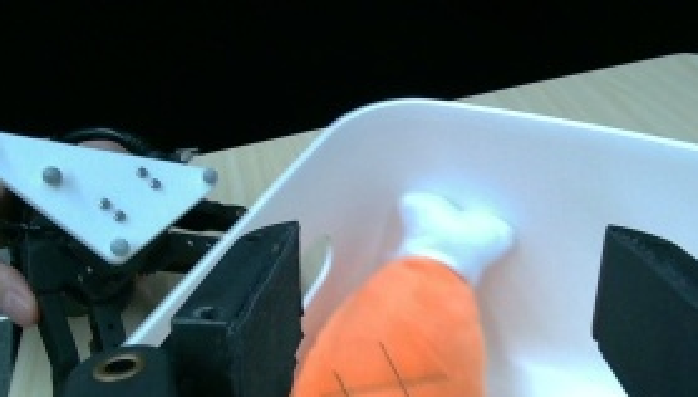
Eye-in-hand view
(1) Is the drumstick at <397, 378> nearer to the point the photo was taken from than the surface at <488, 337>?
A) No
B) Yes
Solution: B
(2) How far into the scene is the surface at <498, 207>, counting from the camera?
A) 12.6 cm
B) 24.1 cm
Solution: B
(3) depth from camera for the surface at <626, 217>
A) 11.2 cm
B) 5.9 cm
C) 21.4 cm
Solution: C
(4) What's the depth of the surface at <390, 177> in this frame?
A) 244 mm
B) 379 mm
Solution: A
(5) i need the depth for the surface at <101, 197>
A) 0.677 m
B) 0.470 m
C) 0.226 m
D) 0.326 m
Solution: C
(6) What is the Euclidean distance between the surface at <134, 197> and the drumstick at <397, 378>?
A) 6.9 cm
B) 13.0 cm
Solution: B
